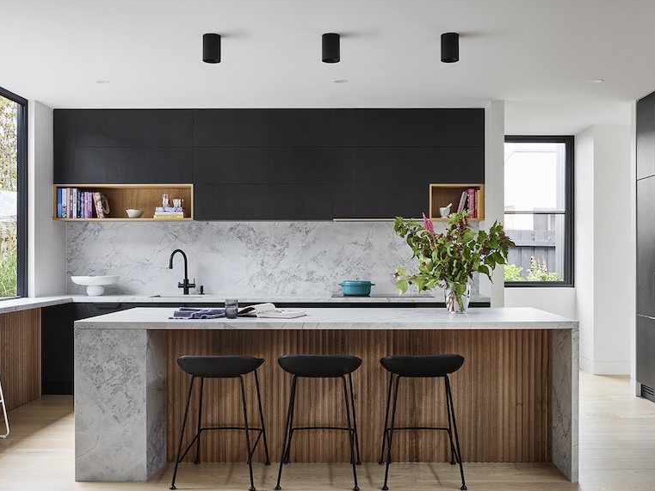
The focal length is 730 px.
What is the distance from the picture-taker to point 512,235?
8031mm

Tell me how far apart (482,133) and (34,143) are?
12.9ft

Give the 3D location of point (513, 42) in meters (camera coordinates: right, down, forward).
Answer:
(1.16, -1.27, 4.52)

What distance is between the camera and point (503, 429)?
424 centimetres

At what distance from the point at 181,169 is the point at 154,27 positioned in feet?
7.86

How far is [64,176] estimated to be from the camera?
6.58m

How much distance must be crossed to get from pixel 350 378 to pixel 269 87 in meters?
2.61

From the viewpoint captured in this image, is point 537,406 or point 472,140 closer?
point 537,406

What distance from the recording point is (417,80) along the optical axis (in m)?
5.49

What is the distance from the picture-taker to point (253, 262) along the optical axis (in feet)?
22.7

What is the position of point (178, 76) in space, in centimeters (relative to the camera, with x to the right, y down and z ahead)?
(-111, -127, 537)

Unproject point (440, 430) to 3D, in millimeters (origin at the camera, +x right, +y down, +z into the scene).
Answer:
(649, 1066, 4210)

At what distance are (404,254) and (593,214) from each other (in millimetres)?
2074

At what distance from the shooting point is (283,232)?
692 centimetres

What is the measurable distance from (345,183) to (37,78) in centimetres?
270

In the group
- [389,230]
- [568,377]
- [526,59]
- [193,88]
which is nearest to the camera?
[568,377]

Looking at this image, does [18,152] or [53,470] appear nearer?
[53,470]

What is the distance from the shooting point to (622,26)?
4227mm

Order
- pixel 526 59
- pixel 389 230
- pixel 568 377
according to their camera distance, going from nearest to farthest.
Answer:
1. pixel 568 377
2. pixel 526 59
3. pixel 389 230

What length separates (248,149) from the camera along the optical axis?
257 inches

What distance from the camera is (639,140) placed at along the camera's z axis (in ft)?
20.1

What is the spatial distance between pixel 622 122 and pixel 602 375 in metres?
2.56

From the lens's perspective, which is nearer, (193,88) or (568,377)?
(568,377)
